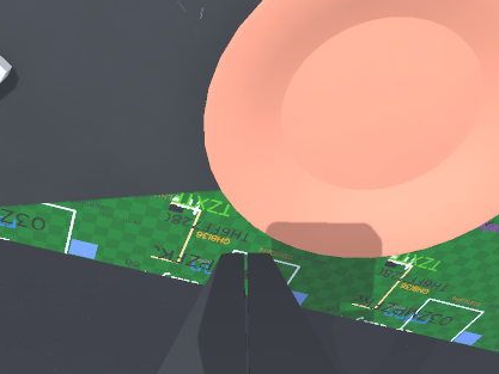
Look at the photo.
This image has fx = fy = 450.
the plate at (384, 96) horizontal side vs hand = right
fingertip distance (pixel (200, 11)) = 0.126 meters
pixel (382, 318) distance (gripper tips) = 0.269 meters
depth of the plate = 0.235 meters
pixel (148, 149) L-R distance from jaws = left: 0.054 meters
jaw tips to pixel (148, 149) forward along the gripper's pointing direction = 0.118 meters
